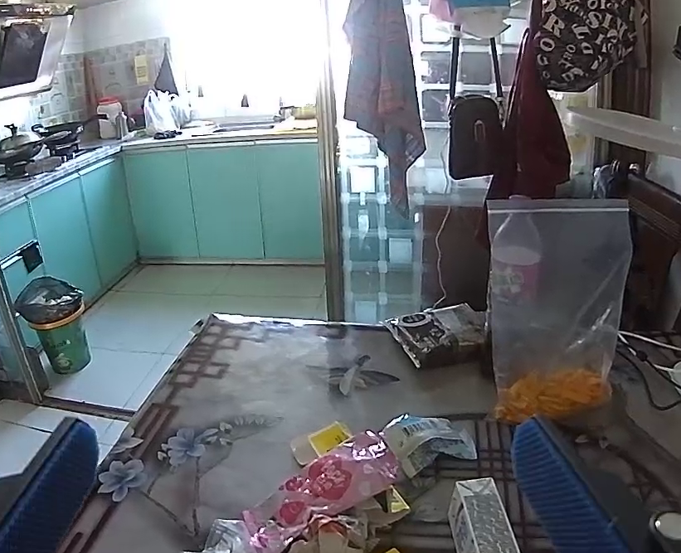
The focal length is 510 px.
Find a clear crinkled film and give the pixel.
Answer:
(226, 551)

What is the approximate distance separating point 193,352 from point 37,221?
179.2cm

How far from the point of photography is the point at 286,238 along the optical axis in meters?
2.837

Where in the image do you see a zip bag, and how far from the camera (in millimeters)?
(554,311), 566 millimeters

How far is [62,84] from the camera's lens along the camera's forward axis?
110.75 inches

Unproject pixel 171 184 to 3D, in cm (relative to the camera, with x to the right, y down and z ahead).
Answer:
(-96.8, -53.2, 279.3)

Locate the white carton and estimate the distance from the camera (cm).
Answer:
[488, 536], 38.3 cm

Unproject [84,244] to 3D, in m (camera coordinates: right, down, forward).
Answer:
(-1.345, -0.172, 2.448)

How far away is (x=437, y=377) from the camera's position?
0.688 m

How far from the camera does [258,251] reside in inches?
114.13

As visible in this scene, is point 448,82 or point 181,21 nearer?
point 448,82

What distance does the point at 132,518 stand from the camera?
1.513ft

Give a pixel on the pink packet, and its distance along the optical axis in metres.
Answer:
[333, 486], 0.439 metres

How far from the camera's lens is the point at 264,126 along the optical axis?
2.815 m

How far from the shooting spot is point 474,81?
108.2 cm

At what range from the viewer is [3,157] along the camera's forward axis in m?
2.088

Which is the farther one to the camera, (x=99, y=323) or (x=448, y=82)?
(x=99, y=323)

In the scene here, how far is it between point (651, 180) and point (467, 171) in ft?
1.422

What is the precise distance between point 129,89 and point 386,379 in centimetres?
313.8

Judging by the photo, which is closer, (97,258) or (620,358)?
(620,358)

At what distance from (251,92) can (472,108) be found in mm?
2208
